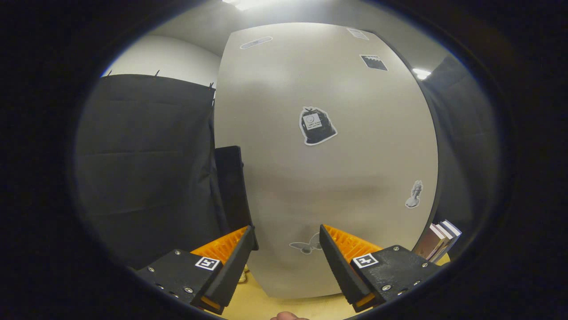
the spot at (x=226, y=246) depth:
9.9 centimeters
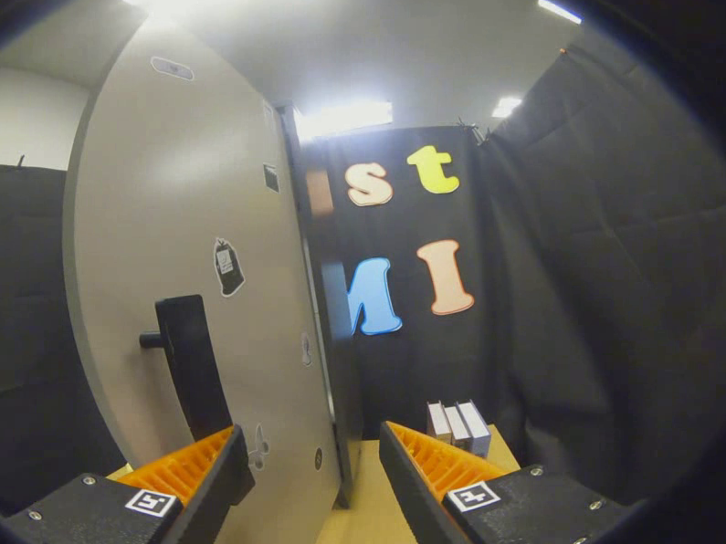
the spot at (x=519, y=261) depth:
86.8 centimeters
